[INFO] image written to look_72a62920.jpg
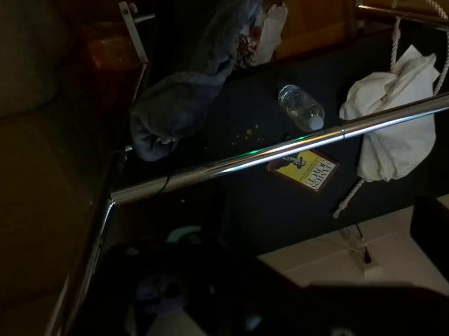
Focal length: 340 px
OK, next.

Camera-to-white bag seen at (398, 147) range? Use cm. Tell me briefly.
About 84.4 cm.
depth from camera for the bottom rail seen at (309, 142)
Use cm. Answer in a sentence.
The camera is 41.7 cm from the bottom rail seen at (309, 142).
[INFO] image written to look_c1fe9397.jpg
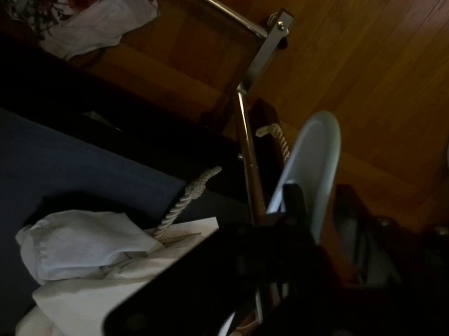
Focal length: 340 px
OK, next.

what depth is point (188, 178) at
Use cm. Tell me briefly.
Around 42.0 cm.
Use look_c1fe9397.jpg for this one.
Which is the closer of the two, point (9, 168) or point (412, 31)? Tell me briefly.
Point (9, 168), by the look of it.
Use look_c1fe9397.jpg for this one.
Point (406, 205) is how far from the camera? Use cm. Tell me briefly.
About 104.1 cm from the camera.
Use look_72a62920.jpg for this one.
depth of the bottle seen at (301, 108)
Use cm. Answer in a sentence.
The camera is 70.8 cm from the bottle seen at (301, 108).
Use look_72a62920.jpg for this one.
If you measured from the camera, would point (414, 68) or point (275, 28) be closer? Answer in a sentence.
It's point (414, 68).
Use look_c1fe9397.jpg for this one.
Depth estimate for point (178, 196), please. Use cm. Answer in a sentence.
Point (178, 196) sits about 42.6 cm away.
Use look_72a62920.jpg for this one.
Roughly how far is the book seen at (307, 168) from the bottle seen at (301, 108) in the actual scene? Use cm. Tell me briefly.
About 24.8 cm apart.
